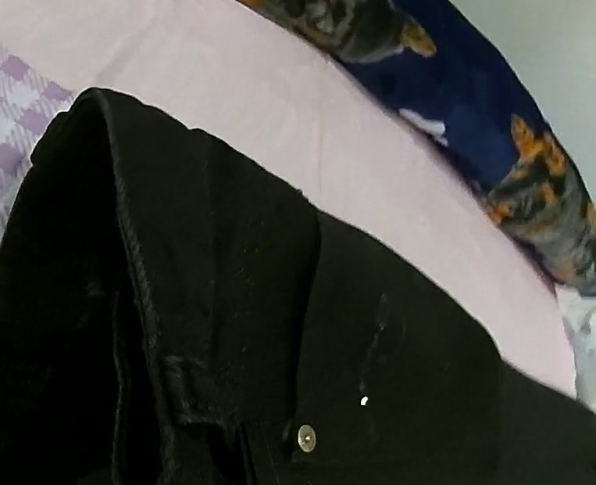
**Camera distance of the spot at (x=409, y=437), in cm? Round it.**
Roughly 22 cm.

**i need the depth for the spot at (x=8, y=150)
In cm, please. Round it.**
Approximately 17 cm.

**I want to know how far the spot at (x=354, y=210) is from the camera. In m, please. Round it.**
That's 0.34 m.

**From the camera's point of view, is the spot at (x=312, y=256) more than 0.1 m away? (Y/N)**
Y.

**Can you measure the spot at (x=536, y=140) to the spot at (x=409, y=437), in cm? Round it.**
Roughly 43 cm in a straight line.

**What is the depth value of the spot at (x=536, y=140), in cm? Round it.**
Approximately 51 cm.

